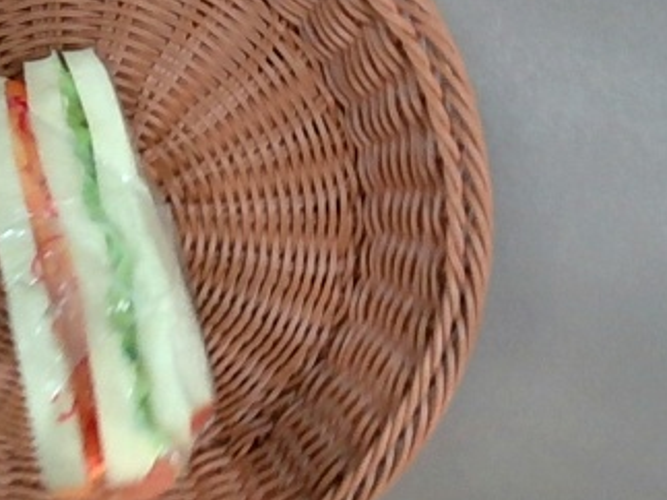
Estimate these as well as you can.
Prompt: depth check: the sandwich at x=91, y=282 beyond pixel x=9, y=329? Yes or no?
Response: no

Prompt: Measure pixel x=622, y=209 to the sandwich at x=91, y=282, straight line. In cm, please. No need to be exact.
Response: My estimate is 22 cm.

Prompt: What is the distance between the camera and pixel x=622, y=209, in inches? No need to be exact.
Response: Roughly 14 in.

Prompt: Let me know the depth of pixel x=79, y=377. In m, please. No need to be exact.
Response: Approximately 0.22 m.

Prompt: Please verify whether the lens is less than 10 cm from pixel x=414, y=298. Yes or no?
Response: no

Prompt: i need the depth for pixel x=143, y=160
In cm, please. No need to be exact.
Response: The depth is 30 cm.

